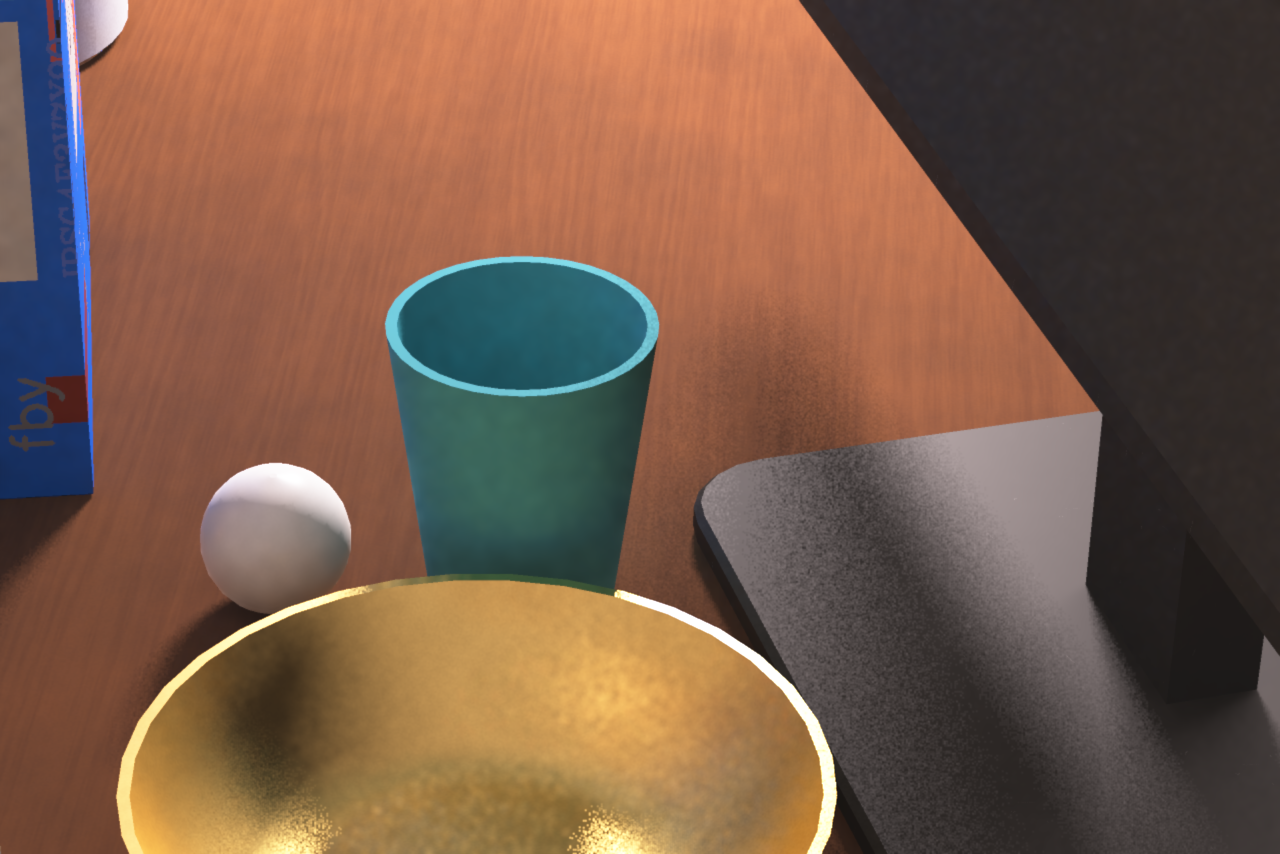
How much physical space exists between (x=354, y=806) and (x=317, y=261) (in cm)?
27.7

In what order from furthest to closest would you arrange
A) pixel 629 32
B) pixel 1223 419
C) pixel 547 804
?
pixel 629 32
pixel 547 804
pixel 1223 419

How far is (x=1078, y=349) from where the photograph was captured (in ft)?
3.098

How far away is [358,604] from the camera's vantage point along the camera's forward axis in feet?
3.069

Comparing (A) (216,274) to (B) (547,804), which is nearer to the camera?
(B) (547,804)

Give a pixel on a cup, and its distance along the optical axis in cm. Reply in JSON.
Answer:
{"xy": [522, 447], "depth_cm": 93.6}

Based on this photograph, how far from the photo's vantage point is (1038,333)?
3.670 feet

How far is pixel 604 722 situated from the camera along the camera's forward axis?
0.930m

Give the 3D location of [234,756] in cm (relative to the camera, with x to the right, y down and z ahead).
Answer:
(-9.9, 8.0, 90.6)

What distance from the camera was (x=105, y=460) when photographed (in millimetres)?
1050

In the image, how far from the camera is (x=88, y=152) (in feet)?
3.953

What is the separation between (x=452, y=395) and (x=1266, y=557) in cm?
21.1

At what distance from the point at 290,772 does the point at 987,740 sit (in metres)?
0.174

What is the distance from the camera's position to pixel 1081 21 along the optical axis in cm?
91.1

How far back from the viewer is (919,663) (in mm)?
958

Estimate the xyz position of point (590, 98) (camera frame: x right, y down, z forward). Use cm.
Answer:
(-1.7, -11.0, 124.3)

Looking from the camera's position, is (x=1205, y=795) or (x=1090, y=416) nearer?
(x=1205, y=795)

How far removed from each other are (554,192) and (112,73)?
170mm
